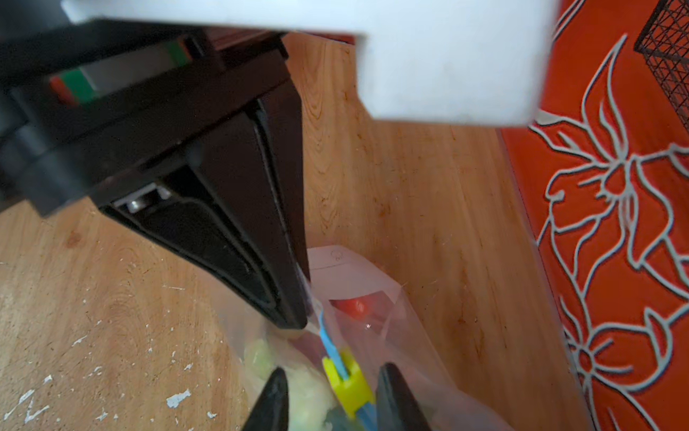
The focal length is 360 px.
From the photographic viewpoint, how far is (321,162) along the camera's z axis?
0.49m

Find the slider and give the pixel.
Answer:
(347, 389)

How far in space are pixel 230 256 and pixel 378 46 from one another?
0.331ft

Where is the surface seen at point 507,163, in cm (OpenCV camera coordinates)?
(27.9, -8.7, 61.9)

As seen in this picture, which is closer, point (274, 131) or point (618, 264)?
point (274, 131)

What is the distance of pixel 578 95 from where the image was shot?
534mm

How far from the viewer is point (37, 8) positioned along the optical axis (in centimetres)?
7.7

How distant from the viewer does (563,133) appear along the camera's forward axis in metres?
0.56

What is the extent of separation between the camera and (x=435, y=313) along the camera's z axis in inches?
18.14

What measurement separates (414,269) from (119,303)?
33.1 cm

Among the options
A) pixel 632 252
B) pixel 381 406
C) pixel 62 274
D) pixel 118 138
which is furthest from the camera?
pixel 632 252

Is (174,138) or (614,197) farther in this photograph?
(614,197)

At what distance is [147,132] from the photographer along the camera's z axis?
0.07 m

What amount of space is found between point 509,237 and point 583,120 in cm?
19.4

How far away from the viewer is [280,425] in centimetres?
8.3

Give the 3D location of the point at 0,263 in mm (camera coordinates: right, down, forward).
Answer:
(-316, 40, 324)

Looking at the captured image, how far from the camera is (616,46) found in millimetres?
485

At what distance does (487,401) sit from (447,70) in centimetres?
47.1
